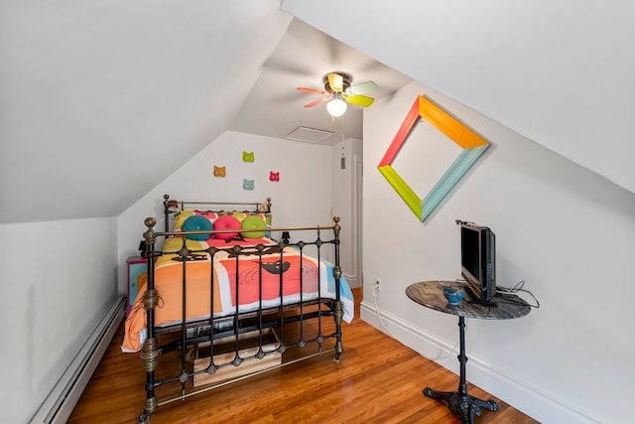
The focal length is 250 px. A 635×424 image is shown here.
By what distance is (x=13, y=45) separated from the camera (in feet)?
1.67

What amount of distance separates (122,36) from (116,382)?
2.13 metres

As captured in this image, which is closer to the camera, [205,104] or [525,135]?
[525,135]

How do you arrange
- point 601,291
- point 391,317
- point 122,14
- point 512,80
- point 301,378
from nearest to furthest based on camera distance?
point 122,14 → point 512,80 → point 601,291 → point 301,378 → point 391,317

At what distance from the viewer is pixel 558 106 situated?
2.90 ft

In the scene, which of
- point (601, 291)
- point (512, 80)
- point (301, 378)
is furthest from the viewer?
point (301, 378)

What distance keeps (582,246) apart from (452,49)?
1218 mm

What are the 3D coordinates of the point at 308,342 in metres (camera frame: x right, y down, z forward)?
(-0.07, 0.98, 1.90)

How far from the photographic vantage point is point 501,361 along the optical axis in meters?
1.62

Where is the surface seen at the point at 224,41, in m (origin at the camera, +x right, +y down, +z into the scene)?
(-0.47, -0.86, 1.27)

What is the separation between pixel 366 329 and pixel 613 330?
5.66ft

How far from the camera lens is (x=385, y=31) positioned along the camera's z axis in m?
1.05

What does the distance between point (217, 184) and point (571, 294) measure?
3572 mm

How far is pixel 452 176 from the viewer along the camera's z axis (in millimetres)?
1883

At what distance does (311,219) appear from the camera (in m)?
4.17

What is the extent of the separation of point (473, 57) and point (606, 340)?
4.91ft

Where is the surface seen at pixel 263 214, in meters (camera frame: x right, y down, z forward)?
(-0.77, 0.04, 3.60)

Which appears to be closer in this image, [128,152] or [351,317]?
[128,152]

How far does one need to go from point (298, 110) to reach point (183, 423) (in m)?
2.79

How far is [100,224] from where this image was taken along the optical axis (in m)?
2.33

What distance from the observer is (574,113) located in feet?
2.83

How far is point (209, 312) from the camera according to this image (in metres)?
1.54
